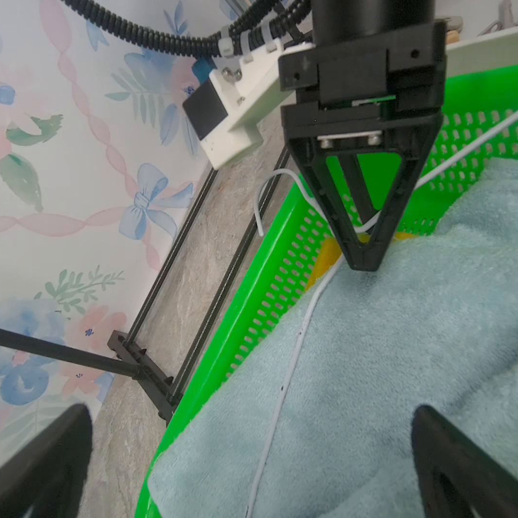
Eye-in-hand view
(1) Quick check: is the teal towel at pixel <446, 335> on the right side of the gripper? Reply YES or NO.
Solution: YES
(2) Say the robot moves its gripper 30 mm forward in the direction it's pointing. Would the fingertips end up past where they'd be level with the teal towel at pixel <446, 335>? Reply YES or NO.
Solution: NO
